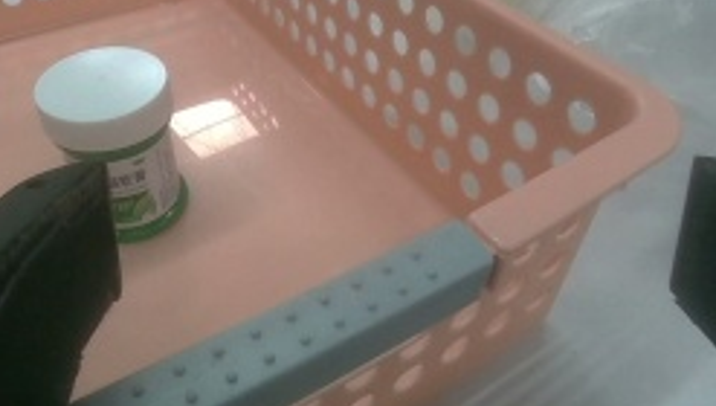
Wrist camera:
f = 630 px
From the viewpoint of this photo, the jar at (111, 131) is 18.0 centimetres away.
Of the basket at (575, 108) and the surface at (392, 126), the one farther from the camera is the surface at (392, 126).
In camera coordinates, the surface at (123, 221) has a depth of 20.9 centimetres.
